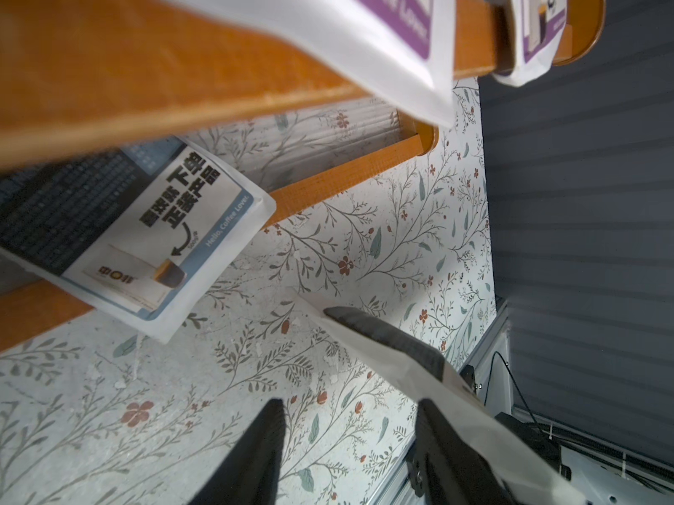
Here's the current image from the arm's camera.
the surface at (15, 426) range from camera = 13.7 cm.
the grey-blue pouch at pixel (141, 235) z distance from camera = 13.1 cm.
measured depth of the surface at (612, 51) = 39.8 cm.
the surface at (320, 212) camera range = 25.2 cm.
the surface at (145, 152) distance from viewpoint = 13.1 cm.
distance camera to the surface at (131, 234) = 12.9 cm.
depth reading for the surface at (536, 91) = 47.2 cm.
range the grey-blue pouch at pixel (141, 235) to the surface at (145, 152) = 3.5 cm.
